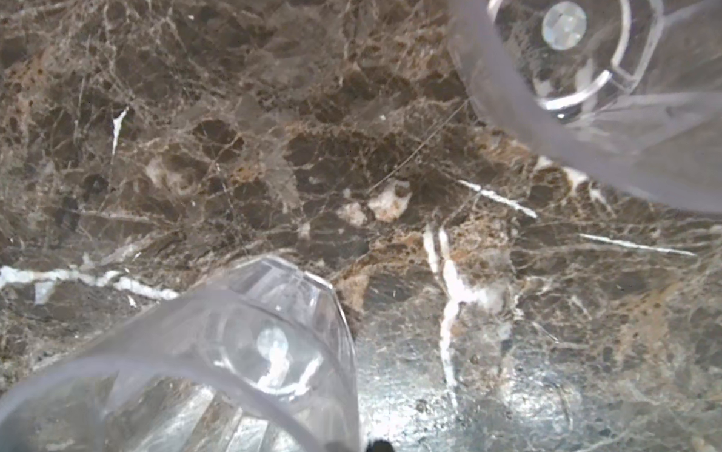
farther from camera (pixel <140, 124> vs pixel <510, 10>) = pixel <140, 124>
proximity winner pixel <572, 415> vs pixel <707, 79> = pixel <707, 79>
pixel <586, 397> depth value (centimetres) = 15.9
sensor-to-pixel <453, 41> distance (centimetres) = 14.2
